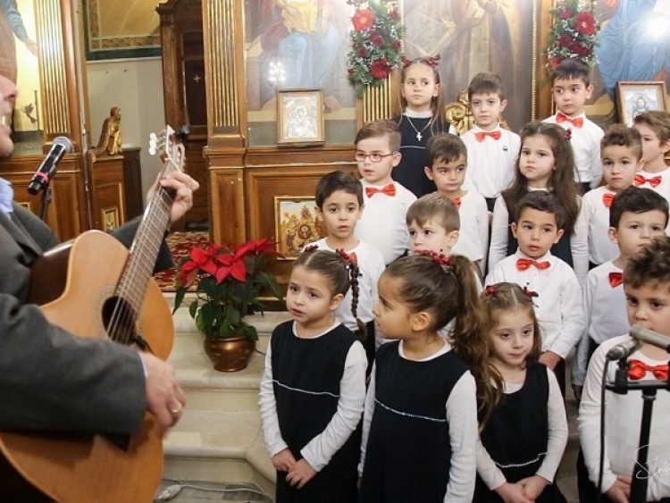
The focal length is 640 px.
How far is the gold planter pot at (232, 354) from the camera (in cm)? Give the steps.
Opposite edges: (204, 348), (255, 348)
Real span across the line of sight ≈ 29.3 cm
Span in the image = 255 − 204 = 51 px
Depth = focal length × real span ÷ span in the image = 640 × 29.3 ÷ 51 = 367.7 cm
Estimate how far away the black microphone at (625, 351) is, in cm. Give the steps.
Opposite edges: (605, 356), (640, 345)
Real span across the line of sight ≈ 7.7 cm
Span in the image = √((640 − 605)² + (356 − 345)²) = 37 px
Depth = focal length × real span ÷ span in the image = 640 × 7.7 ÷ 37 = 133.2 cm
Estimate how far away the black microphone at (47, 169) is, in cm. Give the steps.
Opposite edges: (66, 136), (34, 195)
Real span across the line of sight ≈ 20.7 cm
Span in the image = √((66 − 34)² + (195 − 136)²) = 67 px
Depth = focal length × real span ÷ span in the image = 640 × 20.7 ÷ 67 = 197.7 cm
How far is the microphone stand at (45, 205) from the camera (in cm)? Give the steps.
Opposite edges: (47, 185), (44, 221)
Real span across the line of sight ≈ 12.7 cm
Span in the image = √((47 − 44)² + (221 − 185)²) = 36 px
Depth = focal length × real span ÷ span in the image = 640 × 12.7 ÷ 36 = 225.8 cm
